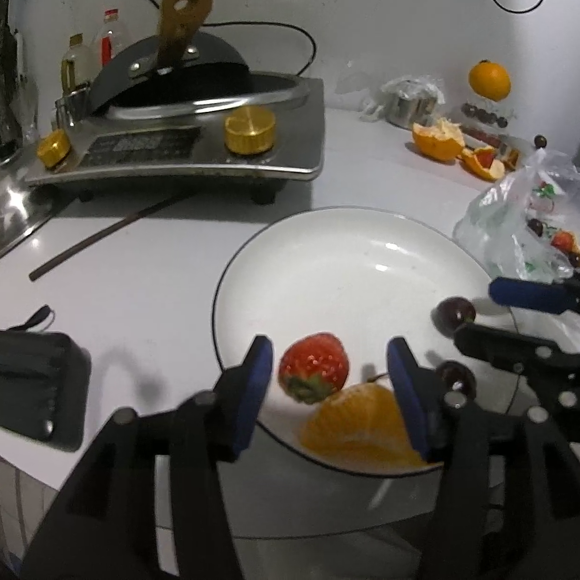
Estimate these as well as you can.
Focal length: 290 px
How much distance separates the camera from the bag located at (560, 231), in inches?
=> Estimated at 11.3 inches.
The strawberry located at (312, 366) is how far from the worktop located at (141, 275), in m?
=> I get 0.157 meters.
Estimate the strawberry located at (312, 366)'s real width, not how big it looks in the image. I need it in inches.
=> 1.4 inches wide.
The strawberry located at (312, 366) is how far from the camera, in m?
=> That's 0.120 meters.
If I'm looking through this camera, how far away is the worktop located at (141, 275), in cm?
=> It's about 18.7 centimeters away.
